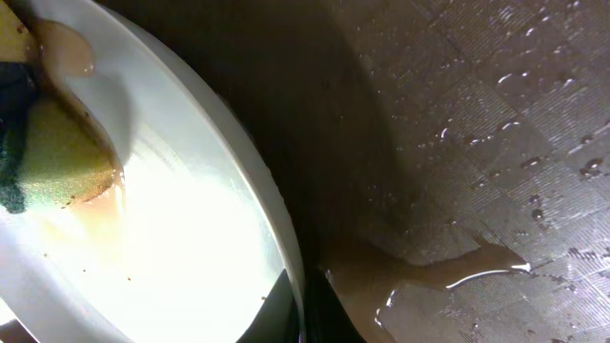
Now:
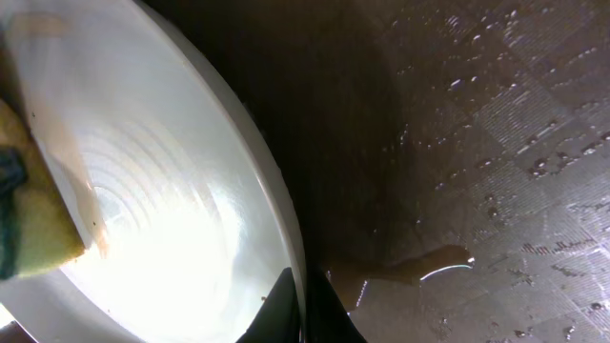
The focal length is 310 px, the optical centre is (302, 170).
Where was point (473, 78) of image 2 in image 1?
[525, 73]
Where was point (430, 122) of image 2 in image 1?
[475, 118]
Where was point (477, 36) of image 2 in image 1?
[532, 29]
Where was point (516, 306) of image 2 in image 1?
[556, 313]
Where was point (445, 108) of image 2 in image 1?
[492, 104]
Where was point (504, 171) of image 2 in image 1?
[553, 171]
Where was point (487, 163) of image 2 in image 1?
[534, 163]
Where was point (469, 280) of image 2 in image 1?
[506, 285]
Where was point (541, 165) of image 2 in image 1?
[594, 166]
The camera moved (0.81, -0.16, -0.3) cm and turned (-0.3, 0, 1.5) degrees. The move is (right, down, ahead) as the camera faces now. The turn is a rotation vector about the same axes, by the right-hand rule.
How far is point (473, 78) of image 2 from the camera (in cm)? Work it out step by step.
In image 1: (525, 73)
Lens distortion: small
Without the rotation = (525, 73) rotated by (0.3, 0, -1.5) degrees = (523, 65)
Shift in x = 523 − 473 = 50 px
Pixels from centre = 523 − 302 = 221 px
Depth = (focal length × move right − pixels from centre × move ahead) ÷ shift = (310 × 0.81 − 221 × (-0.3)) ÷ 50 = (251.1 − (-66.3)) ÷ 50 = 317.4 ÷ 50 = 6.3 cm
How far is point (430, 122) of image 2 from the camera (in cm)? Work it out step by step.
In image 1: (475, 118)
Lens distortion: small
Without the rotation = (475, 118) rotated by (0.3, 0, -1.5) degrees = (474, 112)
Shift in x = 474 − 430 = 44 px
Pixels from centre = 474 − 302 = 172 px
Depth = (focal length × move right − pixels from centre × move ahead) ÷ shift = (310 × 0.81 − 172 × (-0.3)) ÷ 44 = (251.1 − (-51.6)) ÷ 44 = 302.7 ÷ 44 = 6.9 cm
